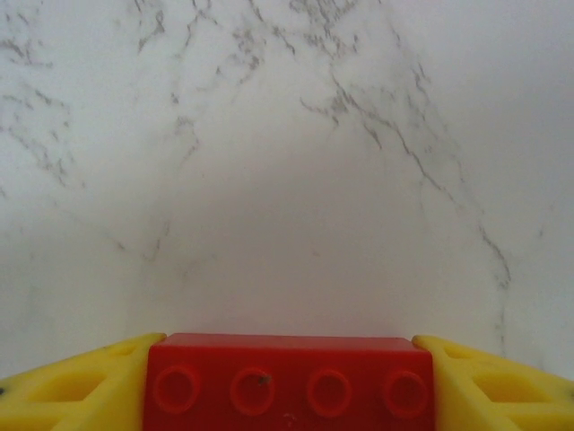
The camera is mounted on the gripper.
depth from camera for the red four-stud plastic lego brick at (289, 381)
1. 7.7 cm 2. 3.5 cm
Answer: 1
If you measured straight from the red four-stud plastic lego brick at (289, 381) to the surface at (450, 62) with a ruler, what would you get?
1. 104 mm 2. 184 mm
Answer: 1
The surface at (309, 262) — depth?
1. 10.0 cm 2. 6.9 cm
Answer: 1
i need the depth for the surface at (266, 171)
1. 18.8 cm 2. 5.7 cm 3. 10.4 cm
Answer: 3
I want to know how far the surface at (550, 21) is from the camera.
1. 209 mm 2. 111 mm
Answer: 2
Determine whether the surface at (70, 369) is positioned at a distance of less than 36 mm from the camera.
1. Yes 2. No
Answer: 2
